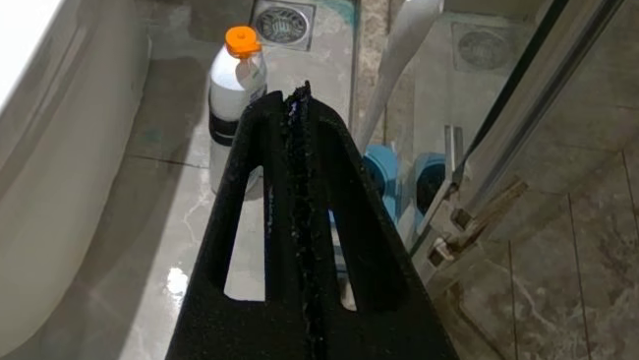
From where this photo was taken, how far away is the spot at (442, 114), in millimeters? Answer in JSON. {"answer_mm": 518}
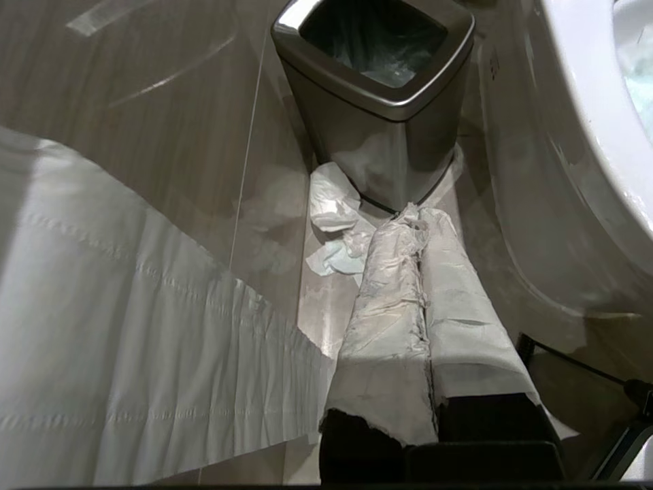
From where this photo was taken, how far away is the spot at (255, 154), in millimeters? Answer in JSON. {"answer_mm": 558}
